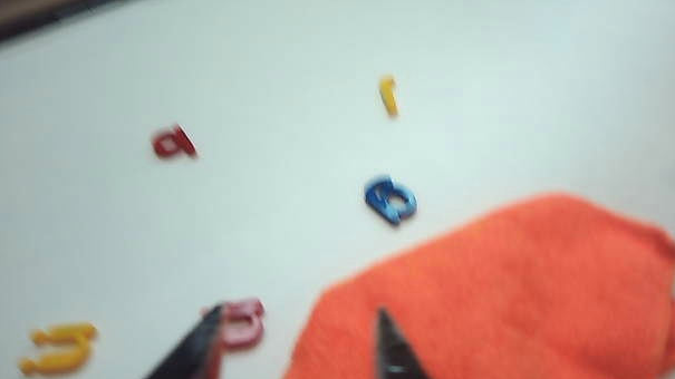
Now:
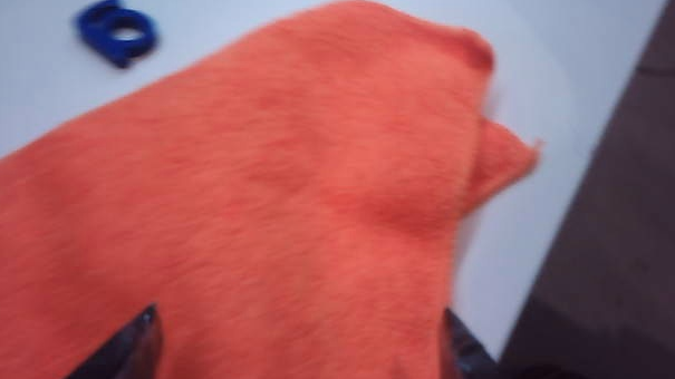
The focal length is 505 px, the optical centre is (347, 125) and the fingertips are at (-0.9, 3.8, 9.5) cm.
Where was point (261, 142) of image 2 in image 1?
[505, 296]
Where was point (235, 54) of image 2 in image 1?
[481, 229]
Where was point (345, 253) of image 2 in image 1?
out of view
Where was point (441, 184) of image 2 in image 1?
[641, 348]
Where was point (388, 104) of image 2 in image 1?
[595, 279]
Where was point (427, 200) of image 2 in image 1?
[631, 358]
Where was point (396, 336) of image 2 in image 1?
out of view
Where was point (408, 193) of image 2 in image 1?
[615, 350]
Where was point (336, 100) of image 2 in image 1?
[554, 272]
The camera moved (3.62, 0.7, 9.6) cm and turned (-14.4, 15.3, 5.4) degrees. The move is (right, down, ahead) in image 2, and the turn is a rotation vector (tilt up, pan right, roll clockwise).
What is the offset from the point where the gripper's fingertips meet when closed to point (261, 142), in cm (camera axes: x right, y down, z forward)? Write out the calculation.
In image 1: (505, 296)
Lens distortion: small
With the camera's turn undone = (505, 296) rotated by (14.4, -15.3, -5.4) degrees = (369, 150)
Shift in x = 369 − 261 = 108 px
Pixels from centre = 369 − 347 = 22 px
Depth = (focal length × move right − pixels from centre × move ahead) / shift = (505 × 3.62 − 22 × 9.6) / 108 = (1828.1 − 211.2) / 108 = 1616.9 / 108 = 15.0 cm
Right of the camera = (x − centre x) × depth / focal length = (261 − 347) × 15.0 / 505 = -2.6 cm
Down from the camera = (y − centre y) × depth / focal length = (142 − 125) × 15.0 / 505 = 0.5 cm
Offset = (right, down, depth) − fingertips = (-2.6, 0.5, 15.0) − (-0.9, 3.8, 9.5) = (-1.7, -3.3, 5.5) cm
Between the fingers? no
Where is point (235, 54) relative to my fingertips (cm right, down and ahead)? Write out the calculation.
In image 1: (481, 229)
Lens distortion: small
With the camera's turn undone = (481, 229) rotated by (14.4, -15.3, -5.4) degrees = (344, 93)
Shift in x = 344 − 235 = 109 px
Pixels from centre = 344 − 347 = -3 px
Depth = (focal length × move right − pixels from centre × move ahead) / shift = (505 × 3.62 − (-3) × 9.6) / 109 = (1828.1 − (-28.8)) / 109 = 1856.9 / 109 = 17.0 cm
Right of the camera = (x − centre x) × depth / focal length = (235 − 347) × 17.0 / 505 = -3.8 cm
Down from the camera = (y − centre y) × depth / focal length = (54 − 125) × 17.0 / 505 = -2.4 cm
Offset = (right, down, depth) − fingertips = (-3.8, -2.4, 17.0) − (-0.9, 3.8, 9.5) = (-2.9, -6.2, 7.5) cm
Between the fingers? no
